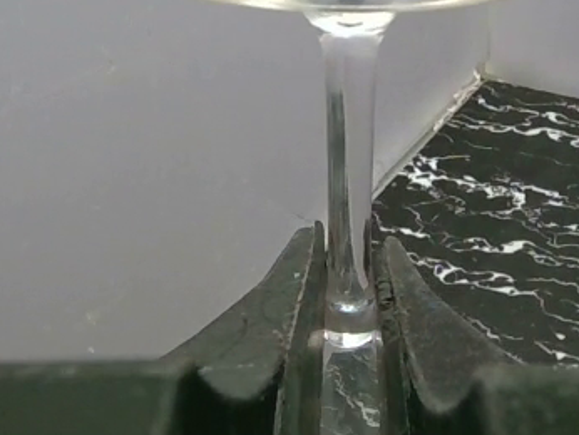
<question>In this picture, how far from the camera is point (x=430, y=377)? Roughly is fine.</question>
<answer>It's 3in away.</answer>
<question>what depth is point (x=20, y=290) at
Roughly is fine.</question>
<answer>Looks like 19in.</answer>
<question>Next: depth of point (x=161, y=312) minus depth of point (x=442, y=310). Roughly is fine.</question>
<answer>Point (x=161, y=312) is 19in farther back.</answer>
